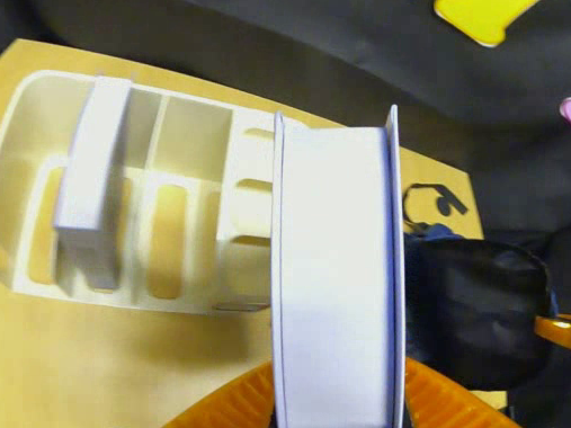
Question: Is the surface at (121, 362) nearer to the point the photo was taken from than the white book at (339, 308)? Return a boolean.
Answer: False

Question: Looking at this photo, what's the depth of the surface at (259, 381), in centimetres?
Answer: 12.4 cm.

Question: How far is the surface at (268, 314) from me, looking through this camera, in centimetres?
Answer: 49.9 cm.

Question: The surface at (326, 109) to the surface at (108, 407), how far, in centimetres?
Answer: 68.4 cm.

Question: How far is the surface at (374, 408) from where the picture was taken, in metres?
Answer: 0.096 m.

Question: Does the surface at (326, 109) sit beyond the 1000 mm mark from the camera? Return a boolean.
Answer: False

